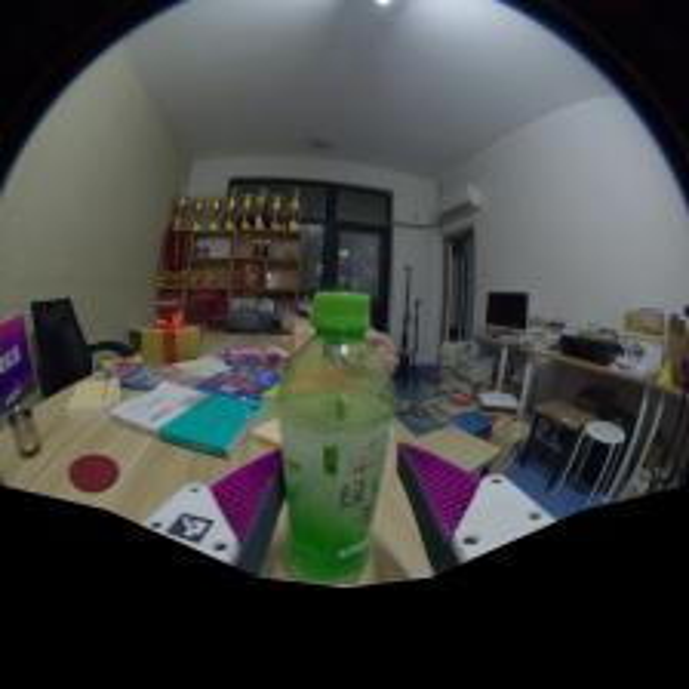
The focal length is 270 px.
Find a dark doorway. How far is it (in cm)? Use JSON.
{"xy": [361, 247], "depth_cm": 347.9}
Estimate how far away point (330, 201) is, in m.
3.272
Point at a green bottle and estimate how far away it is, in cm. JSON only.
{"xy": [336, 441], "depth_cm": 9.8}
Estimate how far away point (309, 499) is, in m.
0.108
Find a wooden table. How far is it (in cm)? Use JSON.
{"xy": [139, 462], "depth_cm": 23.9}
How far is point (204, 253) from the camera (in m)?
2.827
